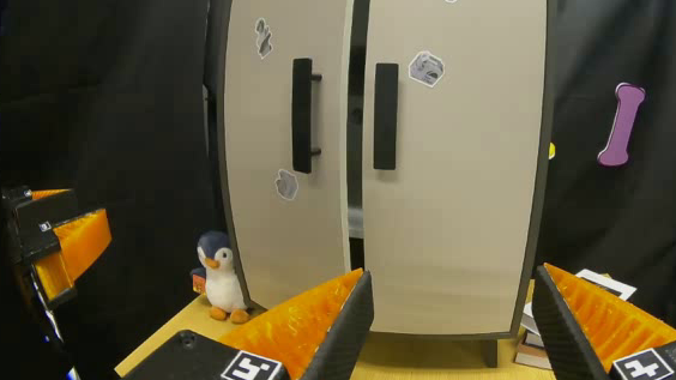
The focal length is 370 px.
Which is further into the scene, the toy penguin at (223,278) or the spot at (335,94)? Answer: toy penguin at (223,278)
Estimate the camera's range to the spot at (509,270). Use cm. Leave out the unit. Answer: 49.1
If I drew a straight line from the toy penguin at (223,278) to the spot at (343,136), how long would it be? Use cm. Leave out the unit. Answer: 49.6
The spot at (641,218) from the spot at (335,94), distance? Use cm. Leave out the unit. Answer: 102.8
Depth comparison between the spot at (590,356) and the spot at (641,218): which is farther? Answer: spot at (641,218)
How long would a straight line from the spot at (633,209) to the spot at (509,270) be? Use cm. Leave out the unit. Answer: 71.6
